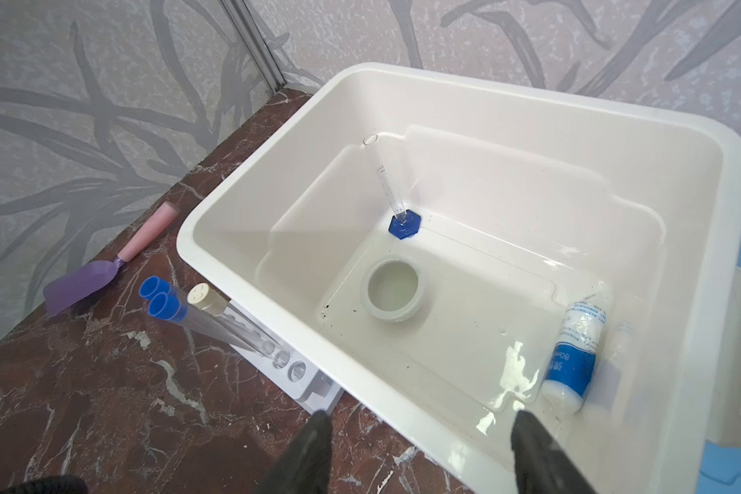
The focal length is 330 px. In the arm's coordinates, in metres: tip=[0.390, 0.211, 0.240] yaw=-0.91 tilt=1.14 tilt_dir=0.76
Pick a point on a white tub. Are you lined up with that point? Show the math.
White tub: at (468, 84)
Spot straight below the gripper: (443, 452)
Error right in the image ≈ 0.037 m
Error up in the image ≈ 0.245 m
Image right, in the arm's axes = (cos(yaw), sin(yaw)) = (cos(-0.91), sin(-0.91)) = (0.614, -0.790)
Image up, in the arm's axes = (-sin(yaw), cos(yaw)) = (0.790, 0.614)
Move = error right · image right + error up · image up = 0.037 · (0.614, -0.790) + 0.245 · (0.790, 0.614) = (0.216, 0.121) m
Target = tip + move = (0.390, 0.211) + (0.216, 0.121) = (0.606, 0.332) m
Distance to move = √(0.216² + 0.121²) = 0.248 m
Lined up (within 0.02 m)? 0.248 ≥ 0.02, so no
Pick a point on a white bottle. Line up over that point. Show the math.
White bottle: at (575, 347)
Spot straight below the gripper: (443, 452)
Error right in the image ≈ 0.098 m
Error up in the image ≈ 0.084 m
Image right, in the arm's axes = (cos(yaw), sin(yaw)) = (cos(-0.91), sin(-0.91)) = (0.614, -0.790)
Image up, in the arm's axes = (-sin(yaw), cos(yaw)) = (0.790, 0.614)
Move = error right · image right + error up · image up = 0.098 · (0.614, -0.790) + 0.084 · (0.790, 0.614) = (0.127, -0.026) m
Target = tip + move = (0.390, 0.211) + (0.127, -0.026) = (0.517, 0.185) m
Distance to move = √(0.127² + (-0.026)²) = 0.130 m
Lined up before the move (within 0.02 m)? 0.130 ≥ 0.02, so no
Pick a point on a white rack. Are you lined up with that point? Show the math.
White rack: at (306, 385)
Spot straight below the gripper: (443, 452)
Error right in the image ≈ -0.137 m
Error up in the image ≈ 0.066 m
Image right, in the arm's axes = (cos(yaw), sin(yaw)) = (cos(-0.91), sin(-0.91)) = (0.614, -0.790)
Image up, in the arm's axes = (-sin(yaw), cos(yaw)) = (0.790, 0.614)
Move = error right · image right + error up · image up = -0.137 · (0.614, -0.790) + 0.066 · (0.790, 0.614) = (-0.032, 0.149) m
Target = tip + move = (0.390, 0.211) + (-0.032, 0.149) = (0.358, 0.360) m
Distance to move = √((-0.032)² + 0.149²) = 0.152 m
Lined up (within 0.02 m)? 0.152 ≥ 0.02, so no
